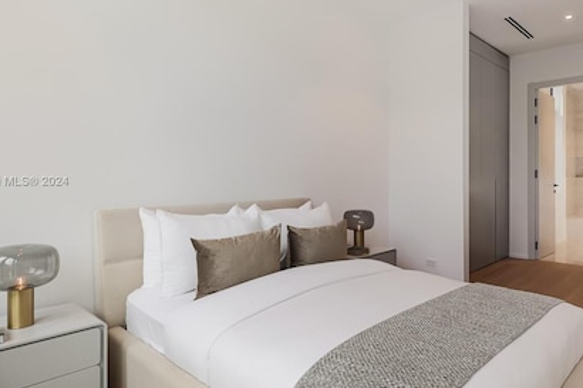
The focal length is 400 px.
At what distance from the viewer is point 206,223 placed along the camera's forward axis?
96.1 inches

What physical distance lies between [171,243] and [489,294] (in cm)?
175

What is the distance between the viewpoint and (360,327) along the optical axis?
161 cm

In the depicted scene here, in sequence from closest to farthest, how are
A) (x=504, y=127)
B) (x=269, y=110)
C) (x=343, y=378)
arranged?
(x=343, y=378)
(x=269, y=110)
(x=504, y=127)

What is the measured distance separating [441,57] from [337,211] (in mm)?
1845

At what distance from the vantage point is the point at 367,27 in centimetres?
405

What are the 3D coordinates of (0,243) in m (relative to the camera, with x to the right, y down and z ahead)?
(-1.43, 0.24, 2.19)

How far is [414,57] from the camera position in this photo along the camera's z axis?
13.2 ft

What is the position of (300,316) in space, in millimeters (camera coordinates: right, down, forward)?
(54, 534, 1758)

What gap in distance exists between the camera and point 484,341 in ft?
4.69

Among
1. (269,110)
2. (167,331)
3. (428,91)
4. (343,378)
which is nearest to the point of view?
(343,378)

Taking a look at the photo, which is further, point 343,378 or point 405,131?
point 405,131

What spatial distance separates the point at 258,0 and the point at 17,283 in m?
2.46

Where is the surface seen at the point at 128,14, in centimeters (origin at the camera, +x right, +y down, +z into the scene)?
(-98, -111, 256)

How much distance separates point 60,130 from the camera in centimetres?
234

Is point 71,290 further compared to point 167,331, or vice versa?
point 71,290

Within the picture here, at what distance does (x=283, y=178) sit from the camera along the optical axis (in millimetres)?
3368

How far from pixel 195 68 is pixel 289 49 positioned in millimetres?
908

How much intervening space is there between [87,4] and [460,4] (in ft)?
10.2

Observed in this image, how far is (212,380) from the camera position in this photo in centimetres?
165

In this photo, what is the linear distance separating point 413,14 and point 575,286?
3325 mm

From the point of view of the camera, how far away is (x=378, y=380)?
1.21 metres

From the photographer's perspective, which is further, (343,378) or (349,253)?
(349,253)
